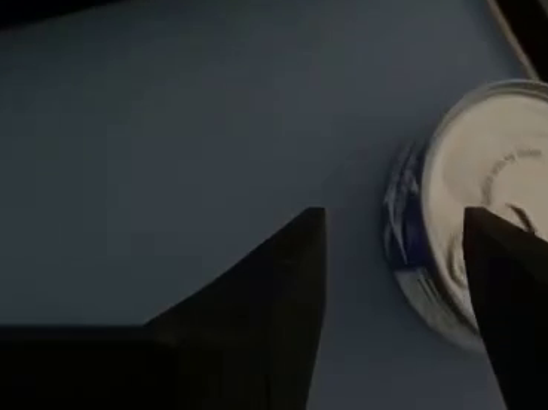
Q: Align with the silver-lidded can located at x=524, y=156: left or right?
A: right
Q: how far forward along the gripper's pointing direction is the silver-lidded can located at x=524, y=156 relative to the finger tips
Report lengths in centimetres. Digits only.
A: 4.9
